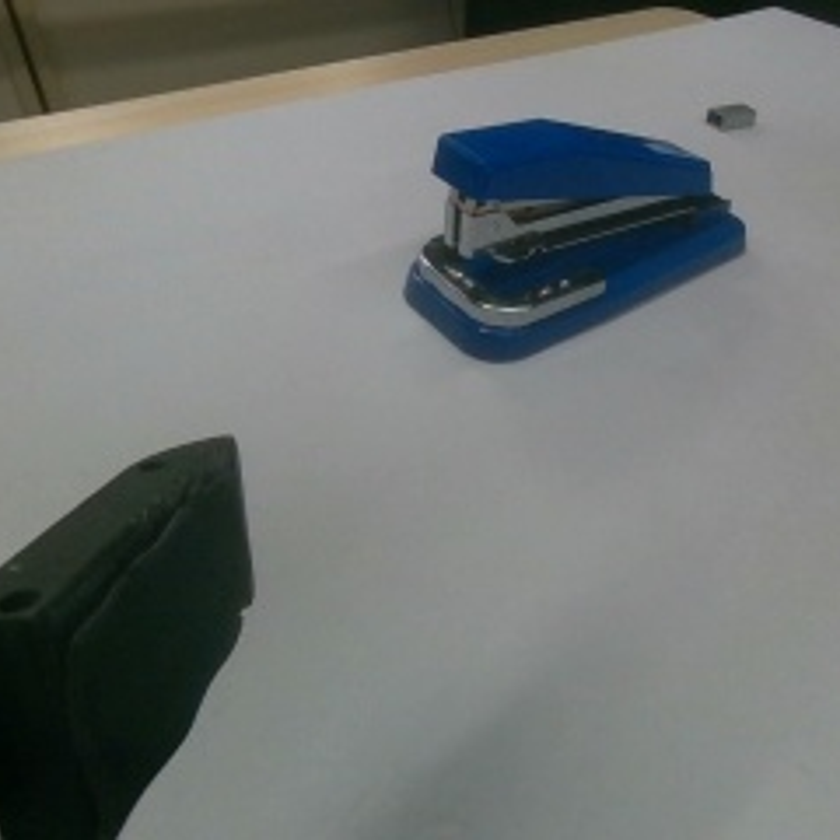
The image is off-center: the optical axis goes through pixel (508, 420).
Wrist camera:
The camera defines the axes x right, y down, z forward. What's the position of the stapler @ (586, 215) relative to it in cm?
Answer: [2.6, -7.0, 25.8]
